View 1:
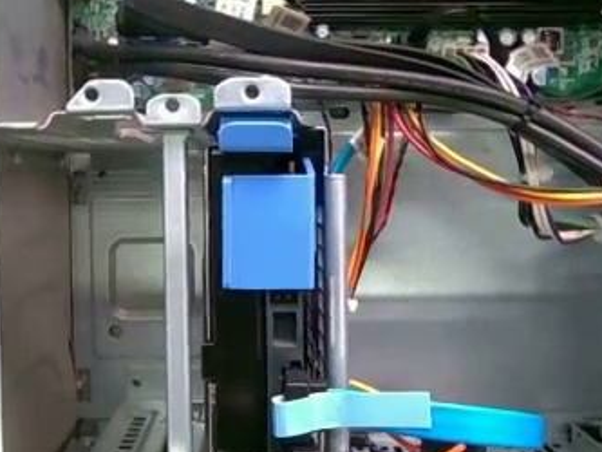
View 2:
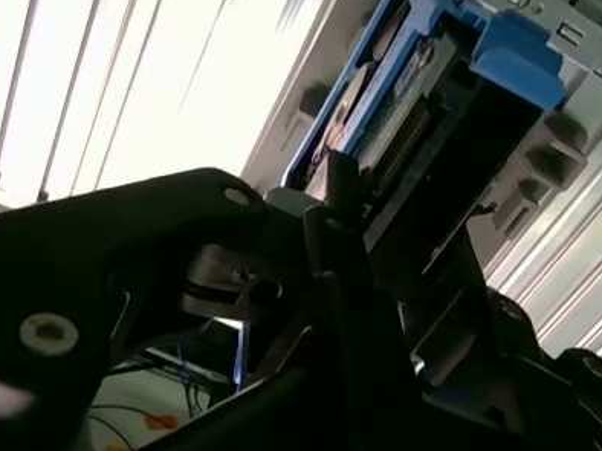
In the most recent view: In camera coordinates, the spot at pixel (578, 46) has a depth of 0.245 m.
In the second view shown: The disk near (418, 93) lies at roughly 0.141 m from the camera.
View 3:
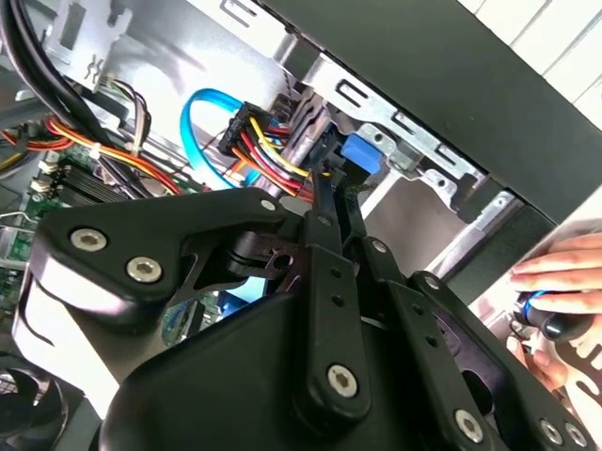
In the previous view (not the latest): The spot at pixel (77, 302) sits 0.076 m from the camera.
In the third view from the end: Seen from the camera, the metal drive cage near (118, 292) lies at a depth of 0.313 m.
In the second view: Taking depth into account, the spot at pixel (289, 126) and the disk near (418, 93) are 0.311 m apart.
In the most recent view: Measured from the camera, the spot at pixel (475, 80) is 0.127 m away.
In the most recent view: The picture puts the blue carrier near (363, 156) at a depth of 0.151 m.
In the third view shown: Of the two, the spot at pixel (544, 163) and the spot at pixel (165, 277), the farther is the spot at pixel (544, 163).
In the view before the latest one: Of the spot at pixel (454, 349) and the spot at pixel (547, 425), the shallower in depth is the spot at pixel (547, 425).
